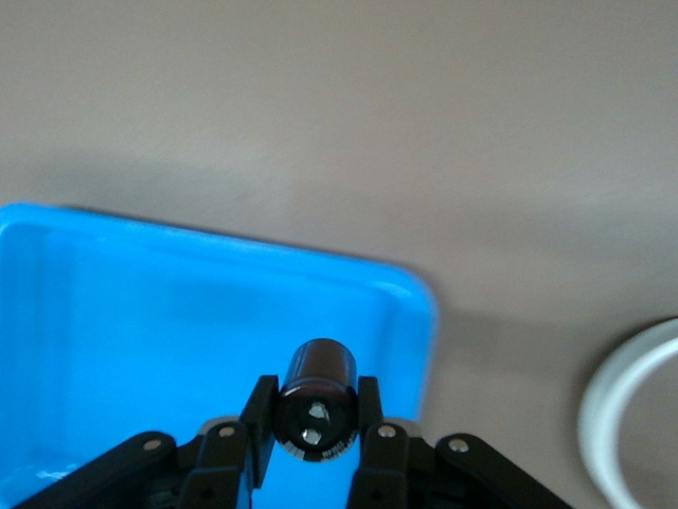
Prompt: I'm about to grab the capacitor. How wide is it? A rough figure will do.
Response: 3 centimetres

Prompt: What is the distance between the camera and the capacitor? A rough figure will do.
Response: 14 centimetres

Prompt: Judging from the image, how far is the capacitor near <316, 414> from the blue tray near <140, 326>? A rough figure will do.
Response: 24 centimetres

